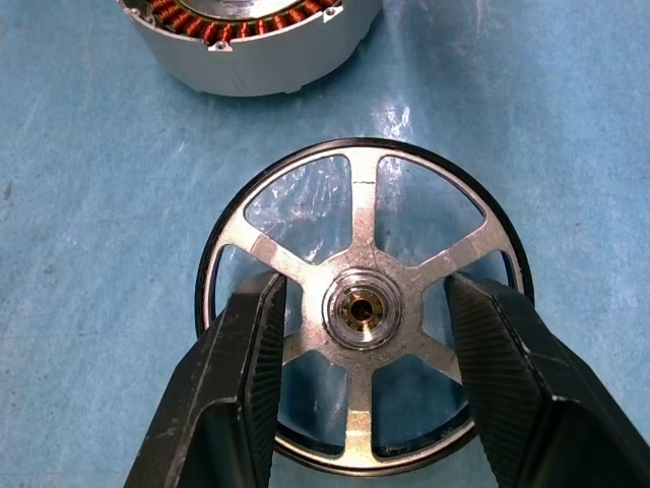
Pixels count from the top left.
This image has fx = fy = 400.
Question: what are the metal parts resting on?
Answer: they're resting on a blue surface.

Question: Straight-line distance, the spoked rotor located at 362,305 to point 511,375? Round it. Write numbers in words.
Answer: Four centimetres.

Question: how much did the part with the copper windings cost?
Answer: i can't tell its price from a photo.

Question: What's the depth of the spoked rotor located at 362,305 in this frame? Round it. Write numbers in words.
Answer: Nine centimetres.

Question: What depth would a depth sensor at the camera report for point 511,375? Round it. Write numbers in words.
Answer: Seven centimetres.

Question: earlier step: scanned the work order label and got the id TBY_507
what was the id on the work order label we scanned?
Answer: TBY_507

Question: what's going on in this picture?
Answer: a black two-fingered gripper is positioned around a silver spoked wheel with a black rim on a blue surface, with a grey round part holding copper coils behind it.

